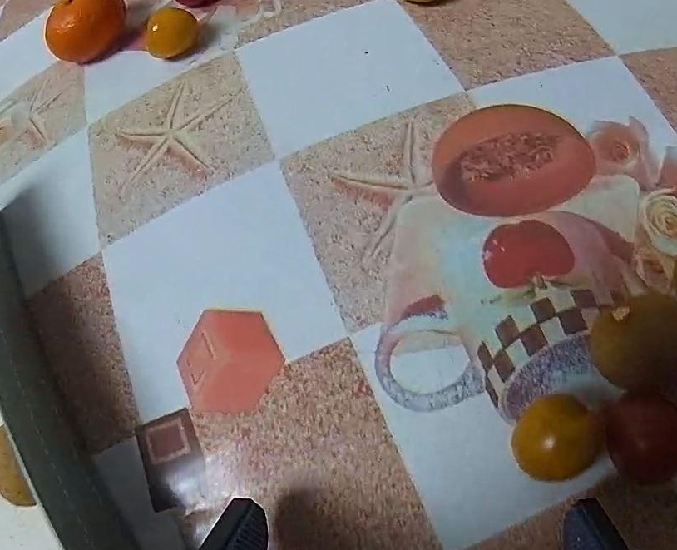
The estimated depth of the tan fruit at (7, 468) from the camera is 11.5 centimeters.
The camera is separated from the point at (527, 94) by 16.2 centimeters.
Measured in 3D, the distance from the checked tablecloth at (328, 76) to the tan fruit at (7, 468) is 16.2 centimeters.
The difference in camera distance, the checked tablecloth at (328, 76) minus the point at (402, 457), is 5.1 centimeters.
Looking at the point at (181, 12) and the point at (542, 488), what sits nearer the lens is the point at (542, 488).
The point at (363, 517) appears at a camera distance of 12.0 centimeters.
The distance separating the point at (363, 517) and the point at (181, 12) is roughly 19.4 centimeters.
The estimated depth of the point at (491, 239) from the camera is 14.3 centimeters.
